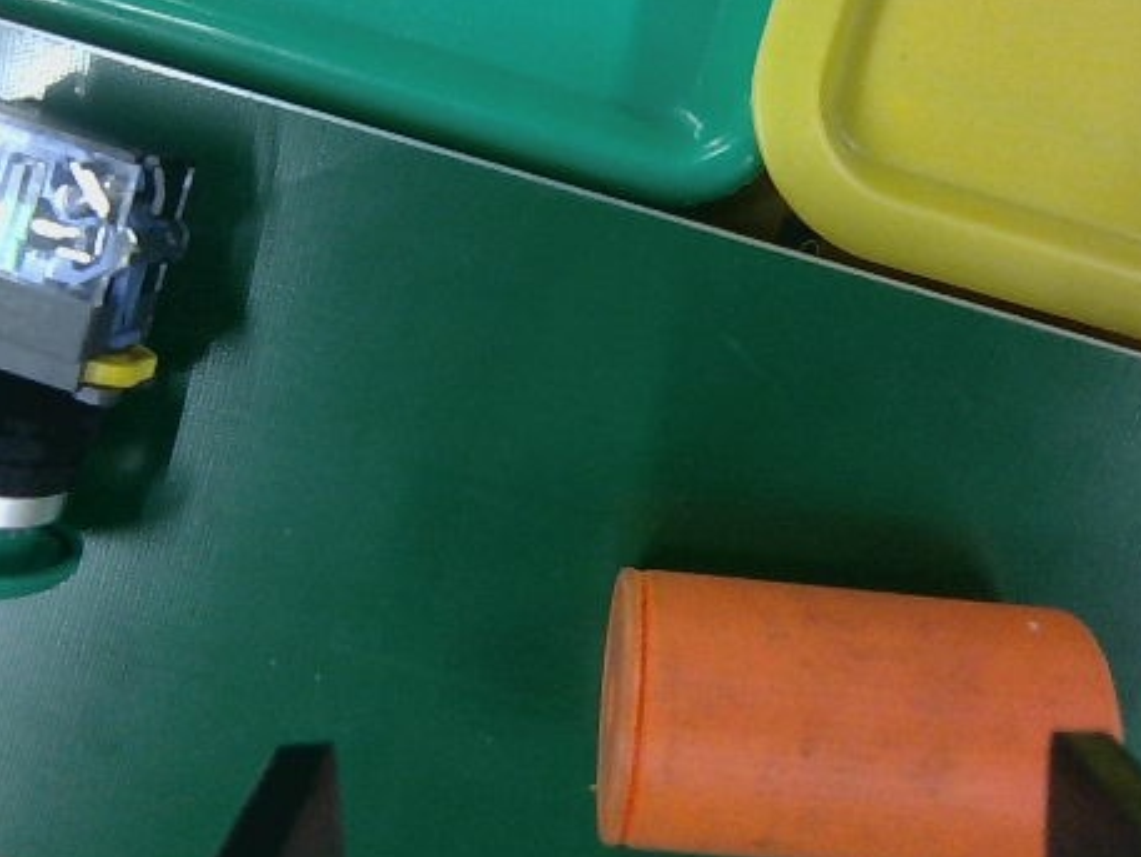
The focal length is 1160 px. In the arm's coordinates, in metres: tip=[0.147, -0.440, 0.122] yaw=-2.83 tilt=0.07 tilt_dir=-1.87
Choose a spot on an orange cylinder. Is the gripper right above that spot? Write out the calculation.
Orange cylinder: pixel (857, 743)
Spot straight below the gripper: (672, 715)
Offset right in the image ~ 0.028 m
Offset up in the image ~ -0.005 m
Image right, in the arm's axes = (cos(yaw), sin(yaw)) = (cos(-2.83), sin(-2.83)) = (-0.952, -0.307)
Image up, in the arm's axes = (-sin(yaw), cos(yaw)) = (0.307, -0.952)
Move = offset right * image right + offset up * image up = 0.028 * (-0.952, -0.307) + (-0.005) * (0.307, -0.952) = (-0.028, -0.004) m
New position = tip + move = (0.147, -0.440) + (-0.028, -0.004) = (0.119, -0.444) m
Distance to move = sqrt((-0.028)**2 + (-0.004)**2) = 0.028 m
Lined up (within 0.02 m)? 0.028 >= 0.02, so no
